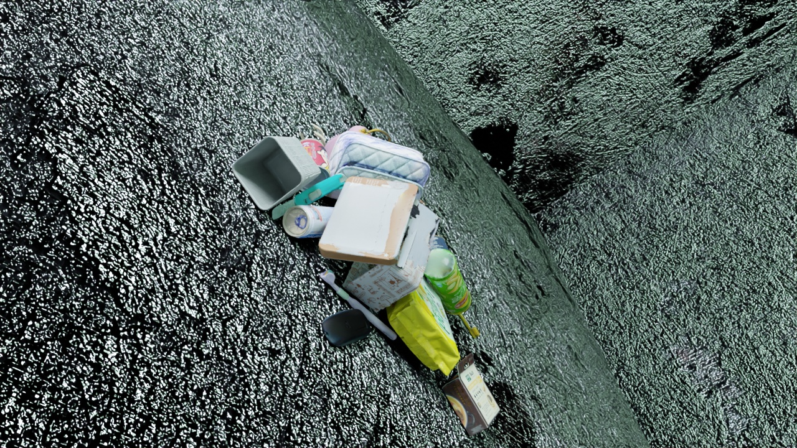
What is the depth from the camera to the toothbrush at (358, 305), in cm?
96.4
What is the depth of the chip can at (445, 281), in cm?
123.3
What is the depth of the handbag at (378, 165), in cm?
112.0
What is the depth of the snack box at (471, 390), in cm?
109.8
